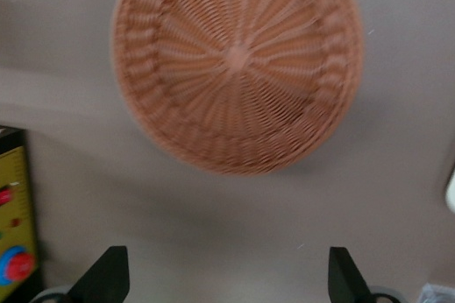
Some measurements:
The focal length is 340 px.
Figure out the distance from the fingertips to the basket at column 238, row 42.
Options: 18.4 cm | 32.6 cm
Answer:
32.6 cm
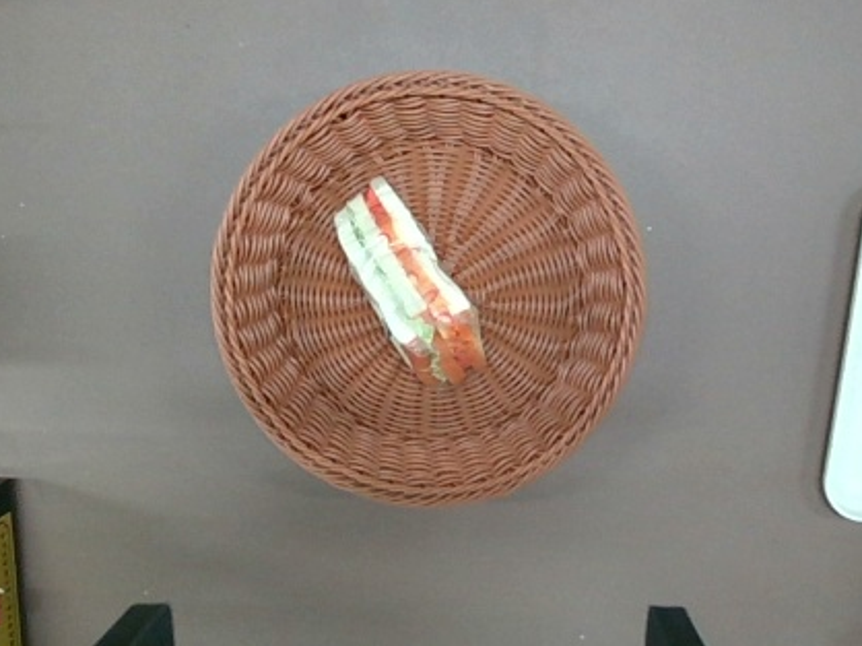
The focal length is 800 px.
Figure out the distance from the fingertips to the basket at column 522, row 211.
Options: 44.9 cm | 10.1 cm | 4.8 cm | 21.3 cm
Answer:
44.9 cm
